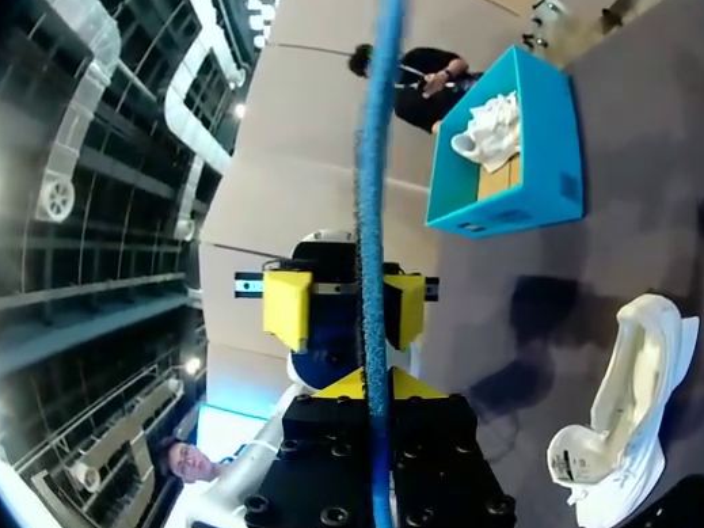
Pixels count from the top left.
[request] I'd like the distance from the camera to the spot at (430, 217). In meters, please.
[reply] 0.68
[request] I'd like the distance from the camera to the spot at (190, 163). In meters, please.
[reply] 4.75
[request] I'd like the distance from the camera to the spot at (472, 361). In meters, please.
[reply] 0.59
[request] I'd like the distance from the camera to the spot at (521, 394). In meters, please.
[reply] 0.40
[request] I'd like the distance from the camera to the spot at (251, 312). In meters, please.
[reply] 1.75
[request] I'd like the distance from the camera to the spot at (170, 224). In meters, please.
[reply] 4.94
[request] need distance the spot at (190, 163) to the spot at (430, 217)
In meters, please.
[reply] 5.63
[request] From the camera, how far is the spot at (177, 98) (meters)?
[reply] 3.43
